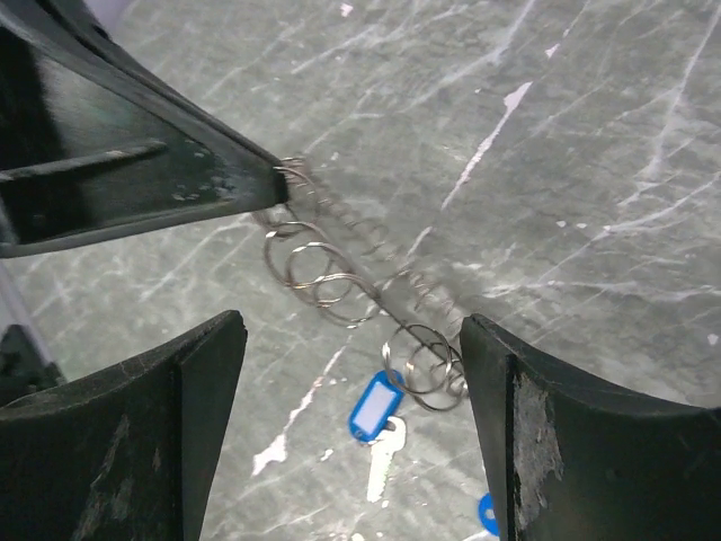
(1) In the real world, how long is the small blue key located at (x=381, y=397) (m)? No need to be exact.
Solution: It's 0.04 metres long.
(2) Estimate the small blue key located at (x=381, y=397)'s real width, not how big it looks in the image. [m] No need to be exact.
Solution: I'd estimate 0.02 metres.
